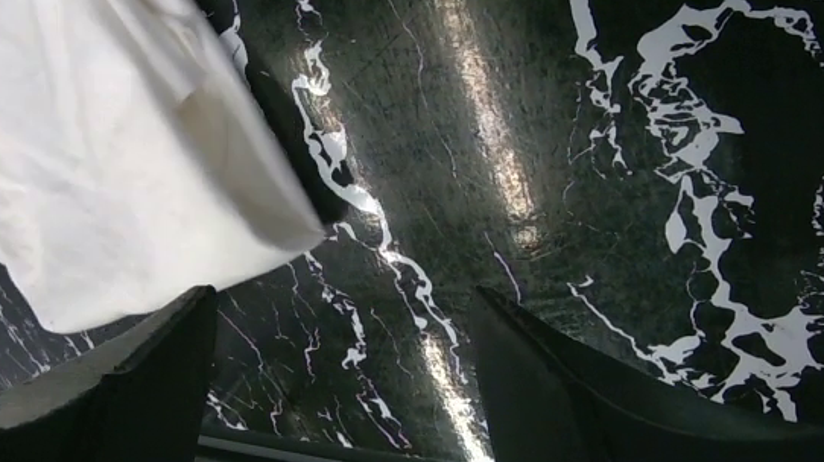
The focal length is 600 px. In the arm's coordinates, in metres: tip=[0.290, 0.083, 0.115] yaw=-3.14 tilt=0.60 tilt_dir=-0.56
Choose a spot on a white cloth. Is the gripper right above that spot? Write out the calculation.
White cloth: at (104, 160)
Going straight down, the gripper lands at: (483, 141)
Offset right in the picture ≈ -0.173 m
Offset up in the picture ≈ -0.032 m
Picture right, in the arm's axes = (cos(yaw), sin(yaw)) = (cos(-3.14), sin(-3.14)) = (-1.000, -0.002)
Picture up, in the arm's axes = (-sin(yaw), cos(yaw)) = (0.002, -1.000)
Move = offset right · picture right + offset up · picture up = -0.173 · (-1.000, -0.002) + (-0.032) · (0.002, -1.000) = (0.173, 0.032) m
Goal = tip + move = (0.290, 0.083) + (0.173, 0.032) = (0.463, 0.115) m
Length of the move = √(0.173² + 0.032²) = 0.176 m
Lined up (within 0.02 m)? 0.176 ≥ 0.02, so no
